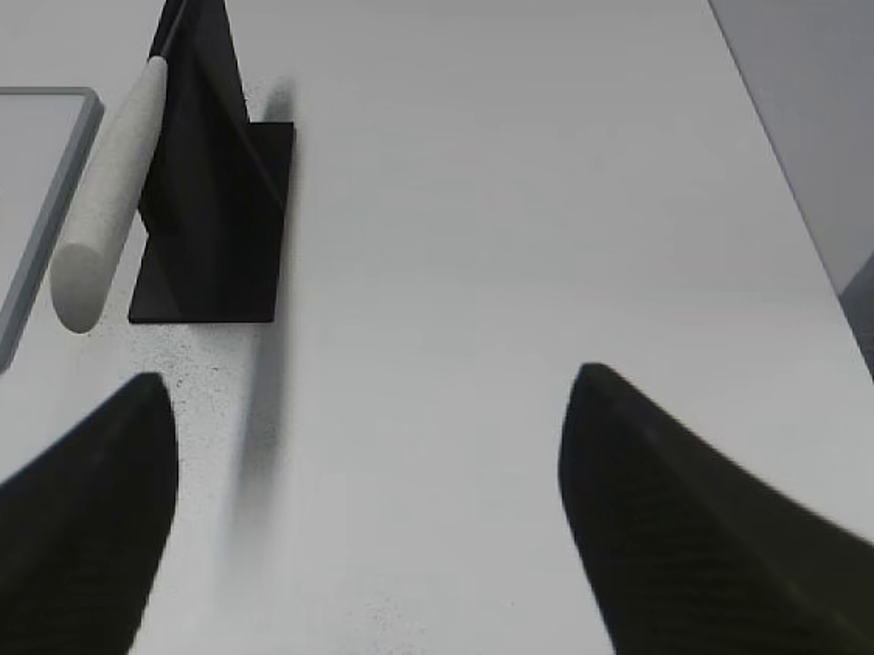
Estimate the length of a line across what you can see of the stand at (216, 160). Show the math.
Actual span ≈ 16.8 cm
Opposite edges: (201, 322), (229, 29)
Span in the image = sqrt((229 - 201)^2 + (322 - 29)^2) = 294 px
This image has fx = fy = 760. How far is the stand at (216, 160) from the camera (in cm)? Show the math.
Depth = focal length * actual span / span in the image = 760 * 16.8 / 294 = 43.4 cm
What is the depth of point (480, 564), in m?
0.33
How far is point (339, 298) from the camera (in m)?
0.42
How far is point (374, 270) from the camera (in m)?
0.43
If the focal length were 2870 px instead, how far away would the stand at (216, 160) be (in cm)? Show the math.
Depth = focal length * actual span / span in the image = 2870 * 16.8 / 294 = 164.0 cm
